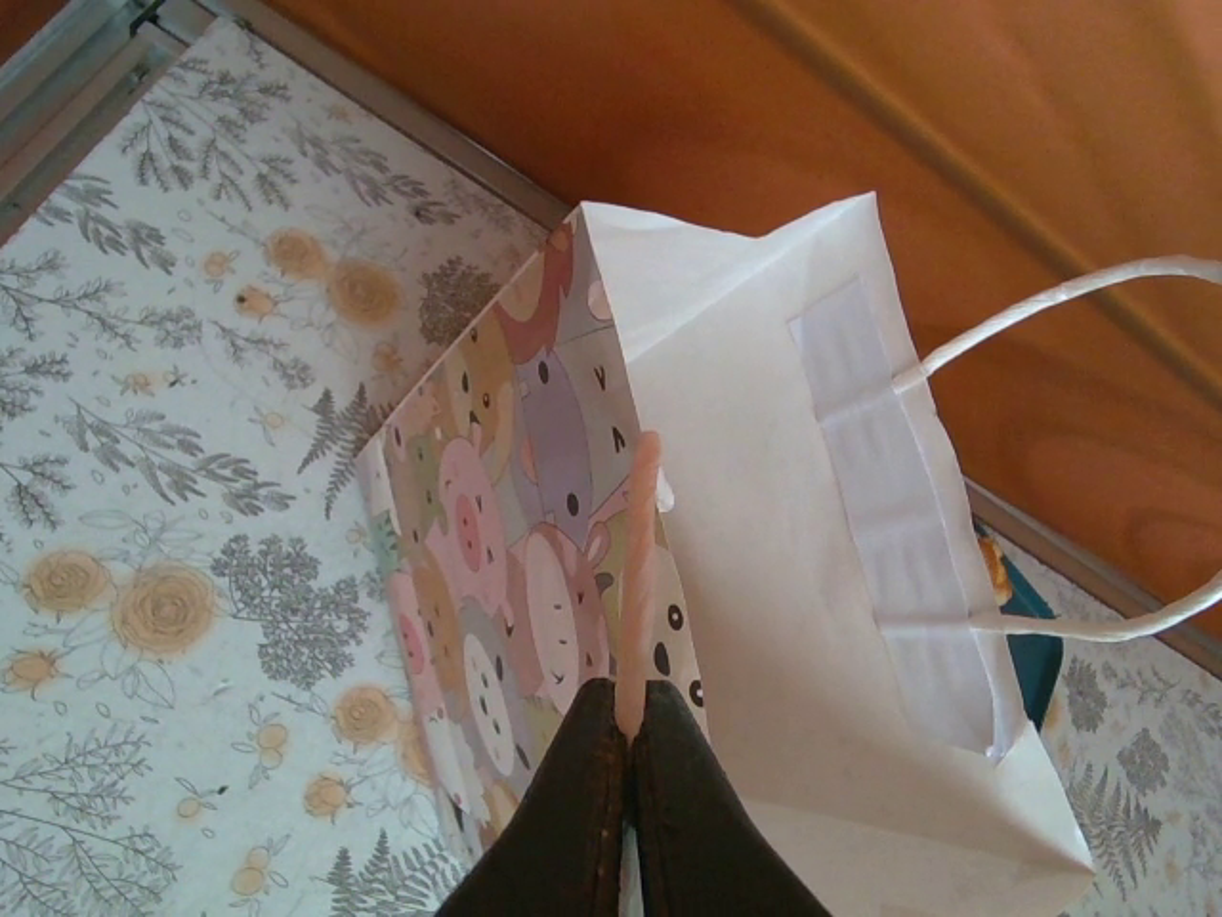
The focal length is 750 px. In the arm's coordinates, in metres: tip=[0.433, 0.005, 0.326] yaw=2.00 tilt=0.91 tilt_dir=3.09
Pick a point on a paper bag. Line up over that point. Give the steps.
Paper bag: pixel (875, 744)
Going straight down, the gripper lands at: (293, 701)
Error right in the image: about 0.148 m
Error up in the image: about -0.013 m
Image right, in the arm's axes = (cos(yaw), sin(yaw)) = (cos(2.00), sin(2.00)) = (-0.416, 0.909)
Image up, in the arm's axes = (-sin(yaw), cos(yaw)) = (-0.909, -0.416)
Move = error right * image right + error up * image up = 0.148 * (-0.416, 0.909) + (-0.013) * (-0.909, -0.416) = (-0.050, 0.140) m
Goal = tip + move = (0.433, 0.005) + (-0.050, 0.140) = (0.383, 0.145) m
Distance to move = sqrt((-0.050)^2 + 0.140^2) = 0.149 m
Lined up before the move (within 0.02 m)? 0.149 >= 0.02, so no
